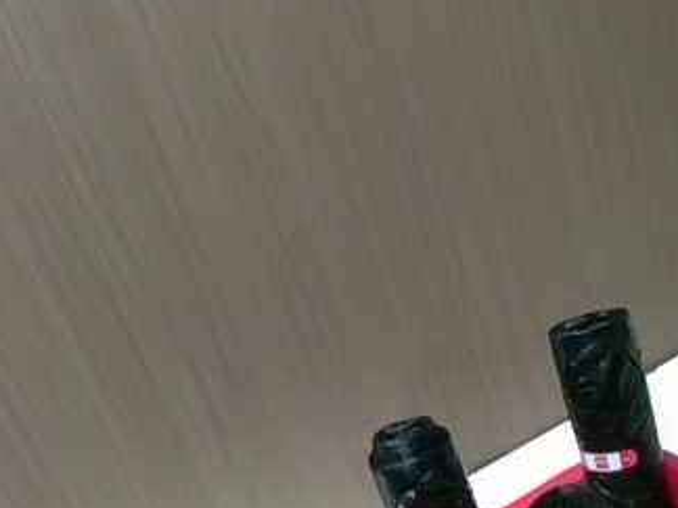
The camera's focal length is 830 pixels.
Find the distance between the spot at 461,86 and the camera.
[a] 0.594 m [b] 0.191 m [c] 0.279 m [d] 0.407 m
[a]
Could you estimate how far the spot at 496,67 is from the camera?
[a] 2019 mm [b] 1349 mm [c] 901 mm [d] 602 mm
[d]
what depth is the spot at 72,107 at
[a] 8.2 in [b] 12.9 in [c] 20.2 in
[c]
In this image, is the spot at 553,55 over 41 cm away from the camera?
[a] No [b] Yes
[b]
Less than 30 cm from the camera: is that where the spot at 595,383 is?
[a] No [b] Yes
[a]
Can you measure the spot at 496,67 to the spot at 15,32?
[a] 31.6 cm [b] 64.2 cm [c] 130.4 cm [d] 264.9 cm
[a]
